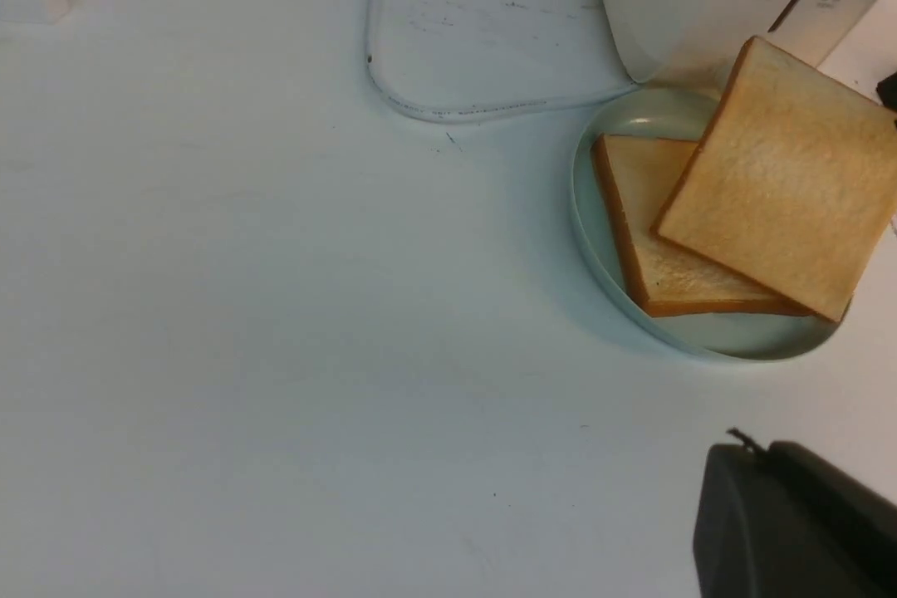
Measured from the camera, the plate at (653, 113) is 475mm away.
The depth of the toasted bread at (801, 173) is 411mm.
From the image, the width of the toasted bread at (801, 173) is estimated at 114mm.
